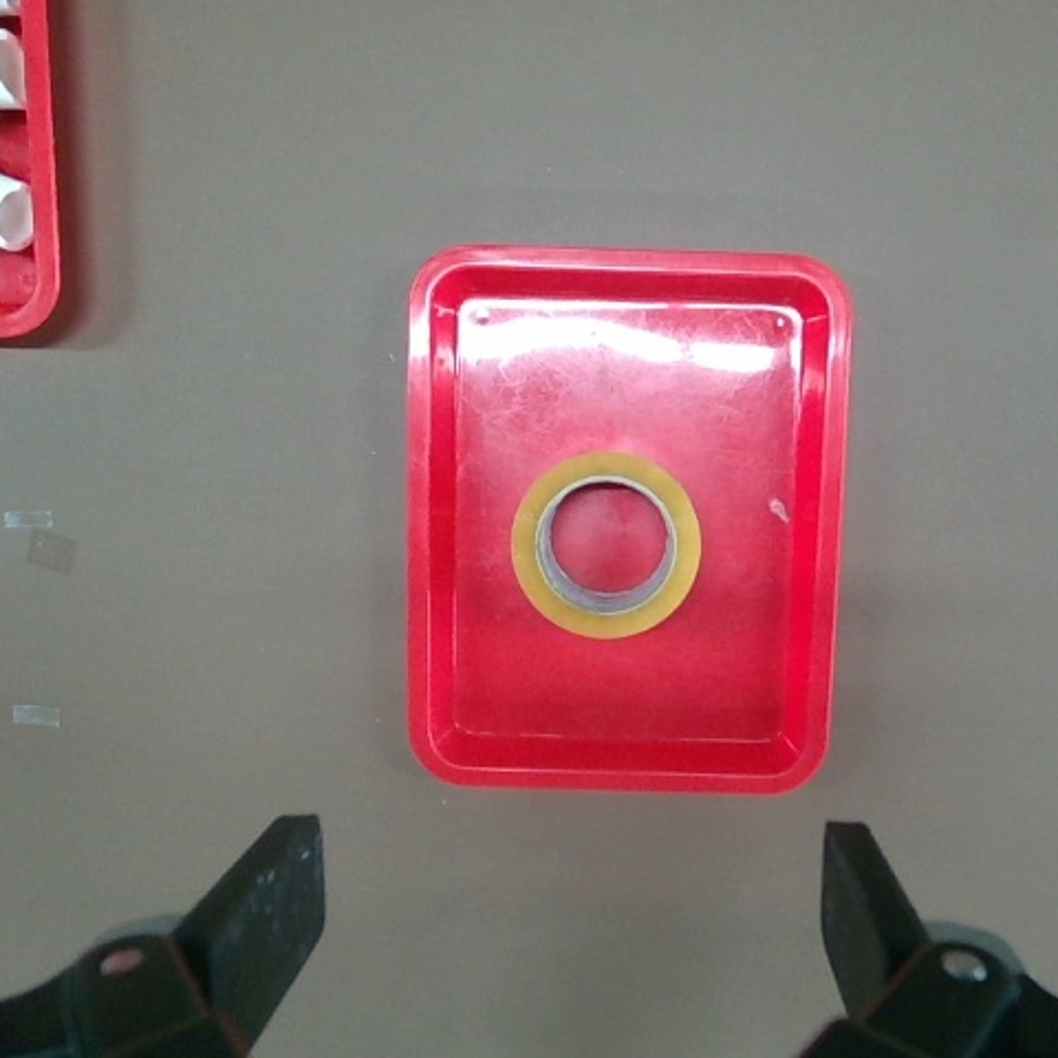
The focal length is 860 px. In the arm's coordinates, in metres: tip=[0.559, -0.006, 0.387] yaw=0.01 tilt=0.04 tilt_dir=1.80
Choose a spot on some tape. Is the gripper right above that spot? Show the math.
Tape: at (600, 616)
Spot straight below the gripper: (621, 577)
Error right in the image ≈ -0.011 m
Error up in the image ≈ -0.016 m
Image right, in the arm's axes = (cos(yaw), sin(yaw)) = (cos(0.01), sin(0.01)) = (1.000, 0.010)
Image up, in the arm's axes = (-sin(yaw), cos(yaw)) = (-0.010, 1.000)
Move = error right · image right + error up · image up = -0.011 · (1.000, 0.010) + (-0.016) · (-0.010, 1.000) = (-0.011, -0.016) m
Goal = tip + move = (0.559, -0.006) + (-0.011, -0.016) = (0.548, -0.022) m
Length of the move = √((-0.011)² + (-0.016)²) = 0.019 m
Lined up (within 0.02 m)? 0.019 < 0.02, so yes
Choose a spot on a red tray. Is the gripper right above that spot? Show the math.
Red tray: at (655, 375)
Spot straight below the gripper: (621, 577)
Error right in the image ≈ 0.024 m
Error up in the image ≈ 0.128 m
Image right, in the arm's axes = (cos(yaw), sin(yaw)) = (cos(0.01), sin(0.01)) = (1.000, 0.010)
Image up, in the arm's axes = (-sin(yaw), cos(yaw)) = (-0.010, 1.000)
Move = error right · image right + error up · image up = 0.024 · (1.000, 0.010) + 0.128 · (-0.010, 1.000) = (0.023, 0.128) m
Goal = tip + move = (0.559, -0.006) + (0.023, 0.128) = (0.582, 0.122) m
Length of the move = √(0.023² + 0.128²) = 0.130 m
Lined up (within 0.02 m)? 0.130 ≥ 0.02, so no
